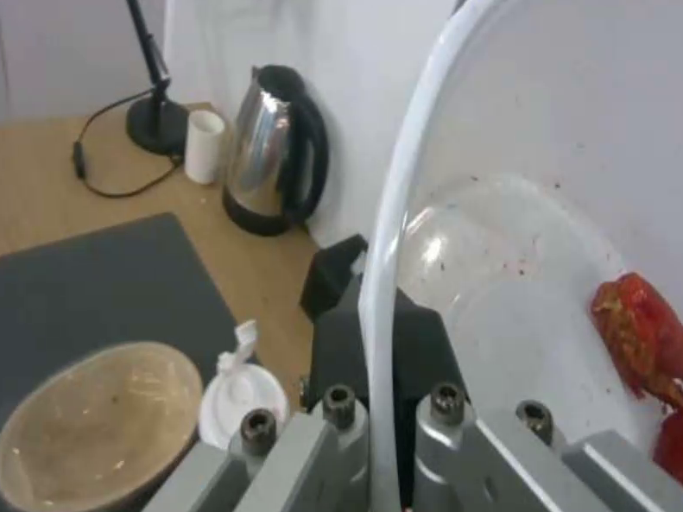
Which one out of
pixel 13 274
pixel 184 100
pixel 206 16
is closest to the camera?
pixel 13 274

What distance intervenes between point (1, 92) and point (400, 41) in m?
1.085

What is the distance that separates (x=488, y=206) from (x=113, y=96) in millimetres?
1339

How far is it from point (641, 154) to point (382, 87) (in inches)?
21.92

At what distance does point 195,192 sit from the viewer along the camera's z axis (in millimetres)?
857

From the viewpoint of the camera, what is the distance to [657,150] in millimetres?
185

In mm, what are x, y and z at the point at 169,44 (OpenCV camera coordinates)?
(-499, -461, 1214)

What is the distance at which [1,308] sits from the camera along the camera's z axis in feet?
1.879

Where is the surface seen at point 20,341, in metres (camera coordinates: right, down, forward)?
(-0.434, 0.087, 0.557)

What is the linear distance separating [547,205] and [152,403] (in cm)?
51.3

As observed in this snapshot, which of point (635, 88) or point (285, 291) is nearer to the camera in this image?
point (635, 88)

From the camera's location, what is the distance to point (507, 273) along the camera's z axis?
7.31 inches

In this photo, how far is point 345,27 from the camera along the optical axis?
0.745m

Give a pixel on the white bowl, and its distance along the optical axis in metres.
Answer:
[569,140], 0.185 metres

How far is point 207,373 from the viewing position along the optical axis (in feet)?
2.076

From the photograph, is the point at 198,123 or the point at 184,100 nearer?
the point at 198,123

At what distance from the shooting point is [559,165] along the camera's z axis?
19.0 centimetres

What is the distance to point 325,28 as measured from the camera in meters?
0.778
